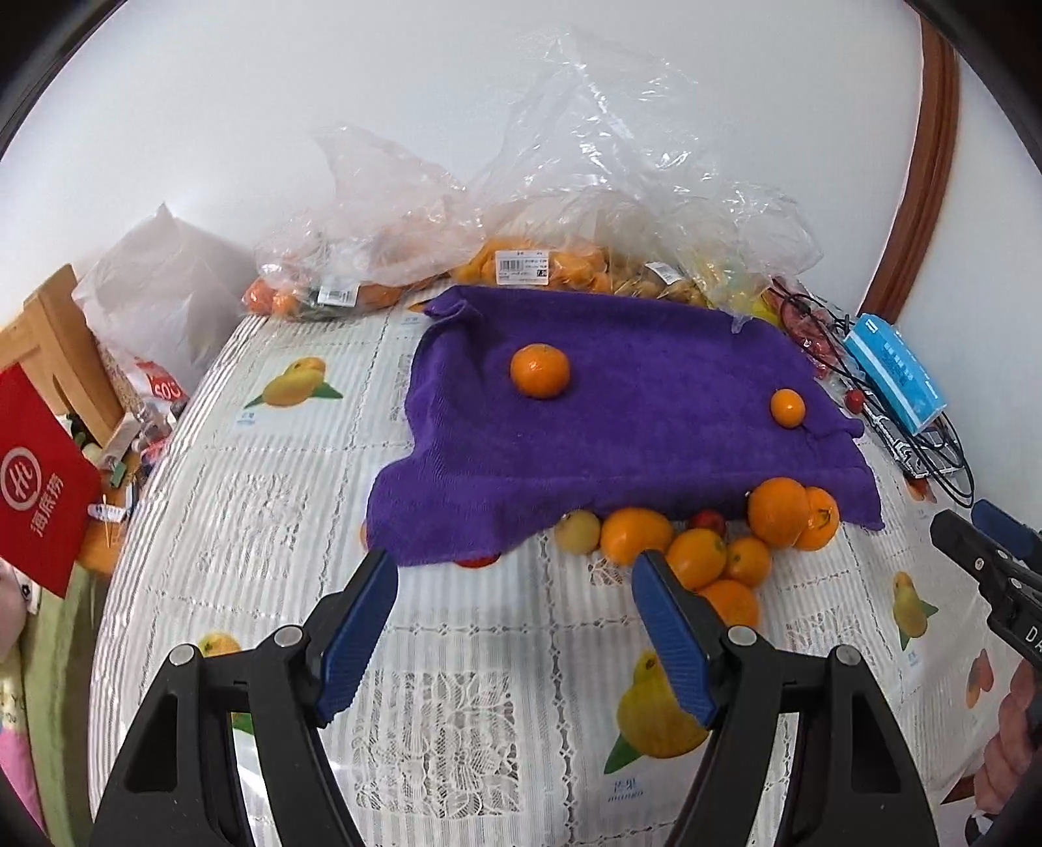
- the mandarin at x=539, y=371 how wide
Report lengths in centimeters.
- About 4.3 cm, judging by the image.
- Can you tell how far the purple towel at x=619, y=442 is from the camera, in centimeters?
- It's roughly 26.8 cm from the lens.
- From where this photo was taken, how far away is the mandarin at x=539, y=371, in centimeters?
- Maybe 27.1 cm.
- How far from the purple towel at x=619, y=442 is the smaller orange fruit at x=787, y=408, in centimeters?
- Around 16.1 cm.
